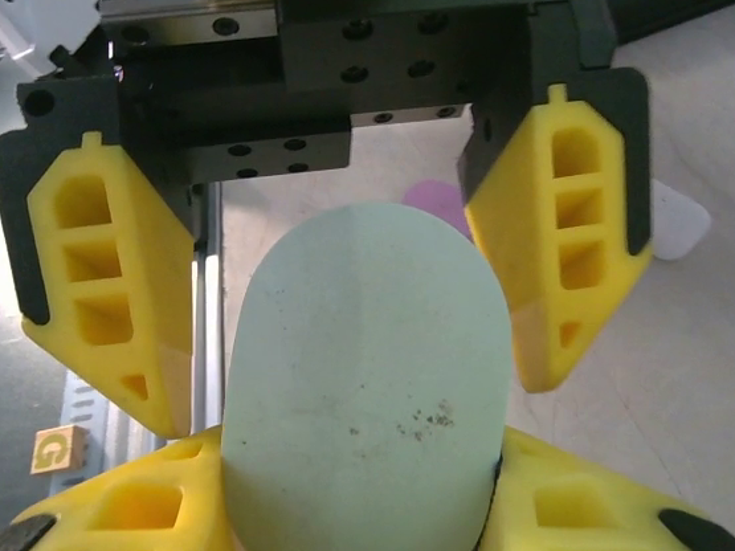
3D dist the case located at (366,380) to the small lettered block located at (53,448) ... 376 mm
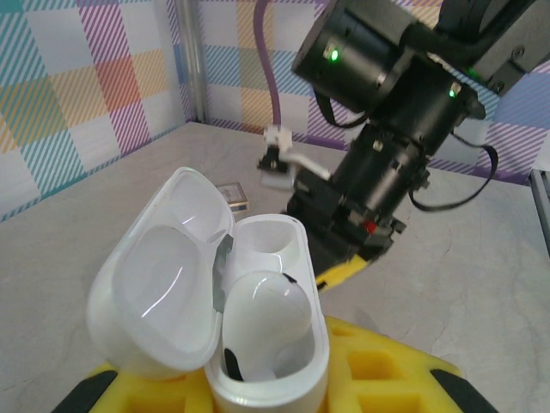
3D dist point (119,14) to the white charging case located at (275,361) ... 738 mm
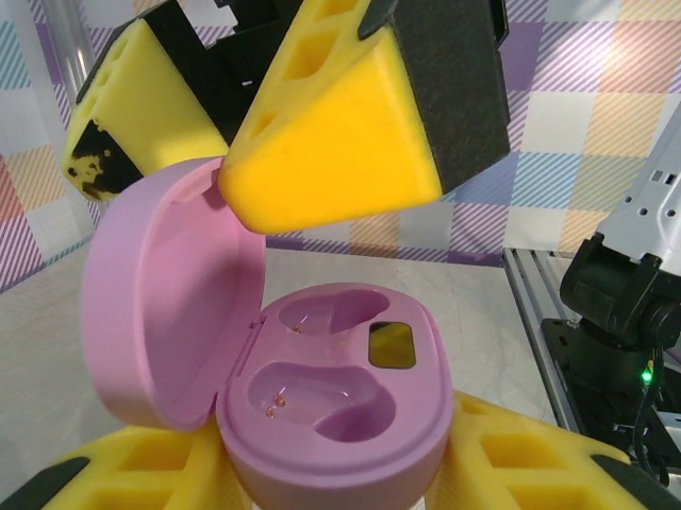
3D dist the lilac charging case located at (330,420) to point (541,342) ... 483 mm
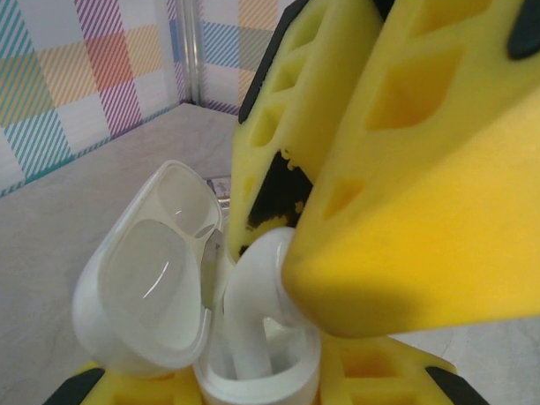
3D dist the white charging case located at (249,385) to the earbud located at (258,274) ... 21 mm
